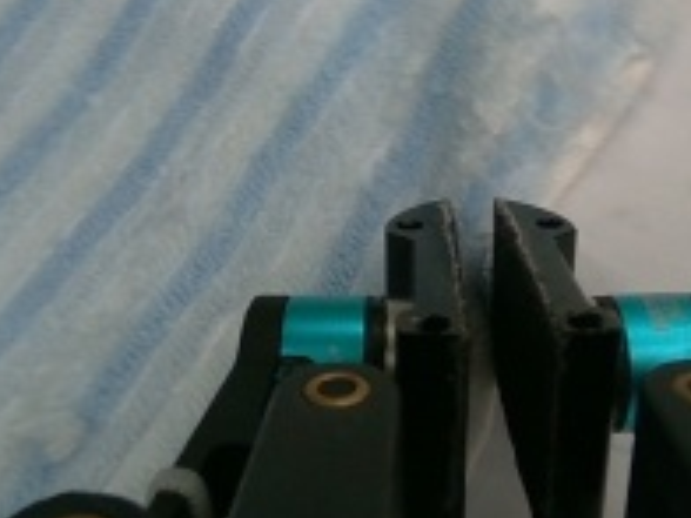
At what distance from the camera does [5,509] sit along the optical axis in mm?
108

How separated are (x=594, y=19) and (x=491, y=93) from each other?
25 mm

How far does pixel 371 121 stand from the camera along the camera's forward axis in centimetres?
12.8

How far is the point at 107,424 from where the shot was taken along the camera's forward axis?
0.111 meters

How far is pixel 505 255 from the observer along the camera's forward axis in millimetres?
92

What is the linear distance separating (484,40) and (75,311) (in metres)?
0.082

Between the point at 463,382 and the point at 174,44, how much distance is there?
0.091 m

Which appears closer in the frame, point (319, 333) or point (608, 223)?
point (319, 333)

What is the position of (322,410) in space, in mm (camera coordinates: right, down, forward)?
(-2, 13, 67)

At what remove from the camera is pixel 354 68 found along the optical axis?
0.437 feet

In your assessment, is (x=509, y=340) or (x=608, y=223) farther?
(x=608, y=223)

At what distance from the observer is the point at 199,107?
13.2 cm

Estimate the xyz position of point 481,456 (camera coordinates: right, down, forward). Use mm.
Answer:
(16, 23, 89)

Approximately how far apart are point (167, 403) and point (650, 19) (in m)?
0.104

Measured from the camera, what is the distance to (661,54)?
0.130m

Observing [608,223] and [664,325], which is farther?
[608,223]

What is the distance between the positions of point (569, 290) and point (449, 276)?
1.3 centimetres

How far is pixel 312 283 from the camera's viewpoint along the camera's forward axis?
0.113 metres

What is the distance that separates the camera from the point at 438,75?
5.16 inches

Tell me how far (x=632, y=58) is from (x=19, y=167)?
0.106m

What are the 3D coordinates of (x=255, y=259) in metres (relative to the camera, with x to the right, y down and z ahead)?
(-0.014, 0.000, 0.120)
